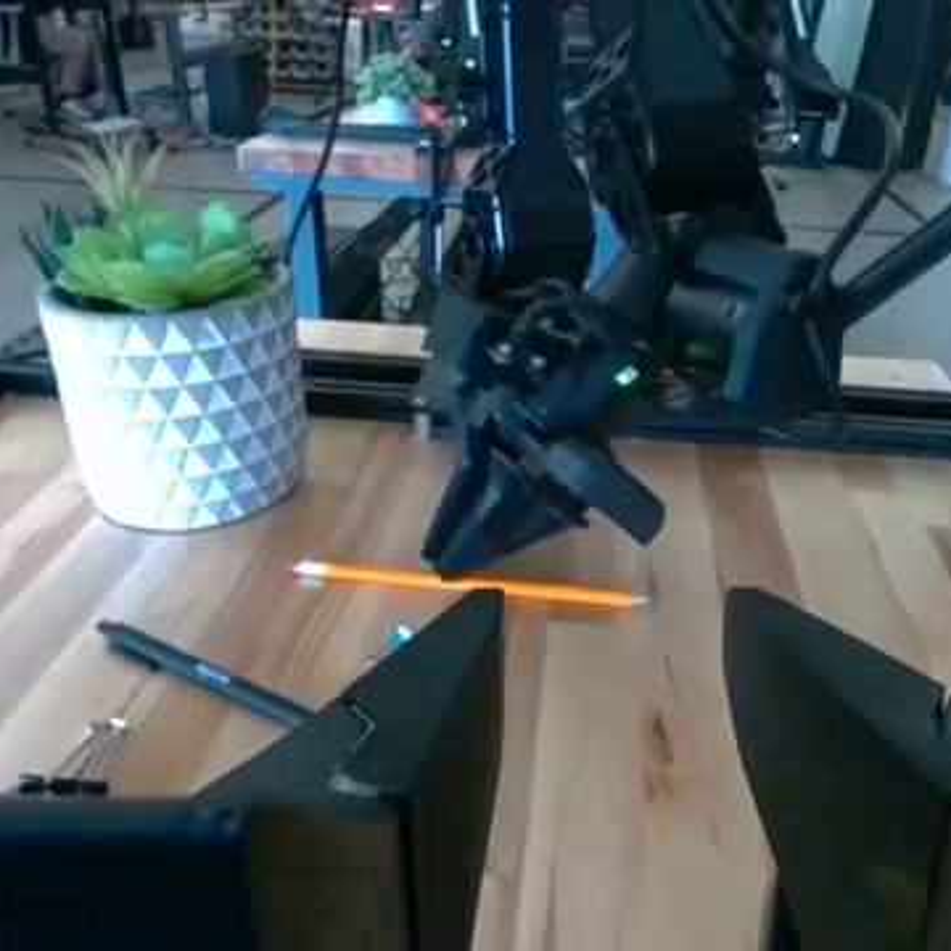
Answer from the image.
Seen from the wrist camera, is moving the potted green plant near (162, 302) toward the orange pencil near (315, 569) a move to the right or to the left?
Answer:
right
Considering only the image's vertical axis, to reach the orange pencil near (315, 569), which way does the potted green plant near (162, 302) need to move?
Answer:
down
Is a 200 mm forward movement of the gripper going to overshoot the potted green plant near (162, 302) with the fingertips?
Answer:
no
